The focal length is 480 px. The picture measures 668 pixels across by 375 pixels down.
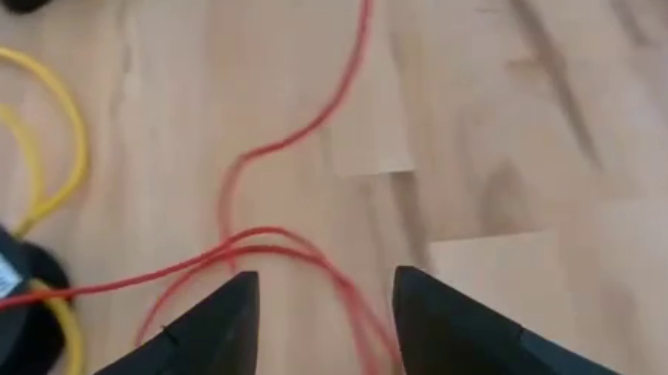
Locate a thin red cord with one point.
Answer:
(291,138)

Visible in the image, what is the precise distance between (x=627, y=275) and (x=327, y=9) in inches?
6.67

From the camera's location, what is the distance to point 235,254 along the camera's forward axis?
185 millimetres

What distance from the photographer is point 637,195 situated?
0.192 metres

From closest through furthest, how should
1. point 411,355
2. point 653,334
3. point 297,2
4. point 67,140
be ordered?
point 411,355 < point 653,334 < point 67,140 < point 297,2

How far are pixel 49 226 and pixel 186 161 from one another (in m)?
0.064

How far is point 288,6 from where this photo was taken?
0.237m

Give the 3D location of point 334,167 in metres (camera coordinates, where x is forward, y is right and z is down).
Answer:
(0.199, 0.000, -0.008)

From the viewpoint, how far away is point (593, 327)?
0.562ft

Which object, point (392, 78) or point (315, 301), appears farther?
point (392, 78)

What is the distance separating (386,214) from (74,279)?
0.417ft

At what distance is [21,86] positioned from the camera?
223 millimetres

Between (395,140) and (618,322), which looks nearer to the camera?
(618,322)

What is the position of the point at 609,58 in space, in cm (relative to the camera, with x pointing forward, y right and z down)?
(21.8, 11.7, -5.5)

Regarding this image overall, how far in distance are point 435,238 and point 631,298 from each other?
2.73 inches

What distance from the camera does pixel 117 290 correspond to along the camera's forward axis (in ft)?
0.587

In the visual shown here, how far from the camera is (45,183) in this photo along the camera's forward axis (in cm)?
20.0

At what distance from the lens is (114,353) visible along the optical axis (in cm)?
16.9
